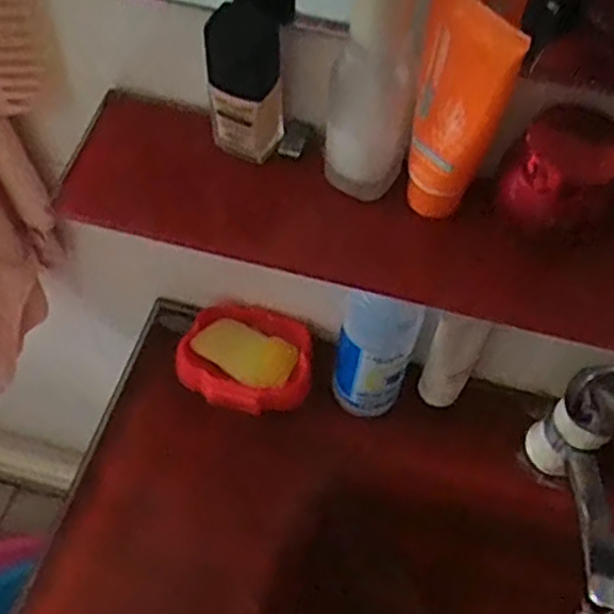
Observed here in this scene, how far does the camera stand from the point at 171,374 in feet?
2.37

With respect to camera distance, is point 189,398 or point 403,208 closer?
point 403,208

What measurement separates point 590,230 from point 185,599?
0.44 m

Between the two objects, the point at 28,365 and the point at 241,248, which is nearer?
the point at 241,248

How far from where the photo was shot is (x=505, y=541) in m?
0.68

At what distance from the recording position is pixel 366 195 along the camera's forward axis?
1.586ft

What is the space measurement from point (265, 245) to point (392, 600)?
0.35m

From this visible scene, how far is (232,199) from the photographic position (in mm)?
547

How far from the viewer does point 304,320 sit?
69.7 cm

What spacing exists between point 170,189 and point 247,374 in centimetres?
21.8

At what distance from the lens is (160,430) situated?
69.6 centimetres

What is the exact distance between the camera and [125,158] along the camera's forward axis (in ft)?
1.76

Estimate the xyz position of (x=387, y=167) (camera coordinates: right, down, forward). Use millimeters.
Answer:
(49, -84, 459)

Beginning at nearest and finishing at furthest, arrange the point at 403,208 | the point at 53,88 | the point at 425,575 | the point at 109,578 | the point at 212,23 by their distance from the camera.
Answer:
the point at 212,23 < the point at 403,208 < the point at 53,88 < the point at 109,578 < the point at 425,575

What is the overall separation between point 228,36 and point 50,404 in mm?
923

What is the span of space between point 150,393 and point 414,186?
1.184 ft

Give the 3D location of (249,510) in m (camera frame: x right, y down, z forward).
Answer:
(-0.052, 0.184, 0.682)

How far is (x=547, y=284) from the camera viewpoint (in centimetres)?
48.2

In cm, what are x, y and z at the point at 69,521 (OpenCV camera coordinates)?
(-19.8, 17.9, 62.9)

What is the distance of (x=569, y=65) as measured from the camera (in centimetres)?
45.3

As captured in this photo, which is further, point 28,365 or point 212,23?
point 28,365

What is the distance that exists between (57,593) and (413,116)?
45.3 centimetres

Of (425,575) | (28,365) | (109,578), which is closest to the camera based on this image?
(109,578)
